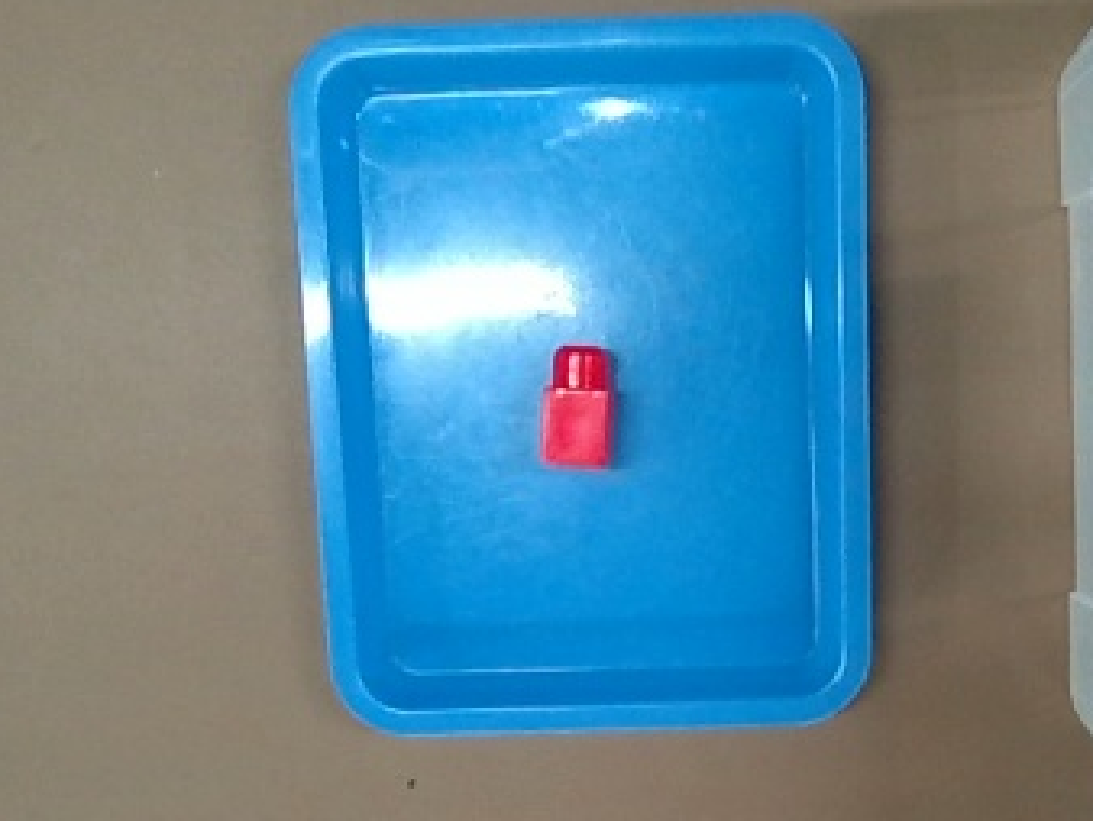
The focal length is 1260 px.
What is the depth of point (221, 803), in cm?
64.8
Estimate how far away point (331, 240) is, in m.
0.586
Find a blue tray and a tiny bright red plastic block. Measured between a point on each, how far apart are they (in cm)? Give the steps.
Blue tray: pixel (635, 189), depth ≈ 60.3 cm
Tiny bright red plastic block: pixel (580, 399), depth ≈ 58.8 cm
Offset in the image plane ≈ 10.6 cm
Depth offset = 60.3 − 58.8 = 1.5 cm
Total distance = √(offset in the image plane² + depth offset²) = √(10.6² + 1.5²) = 10.7 cm
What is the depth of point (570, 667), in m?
0.640
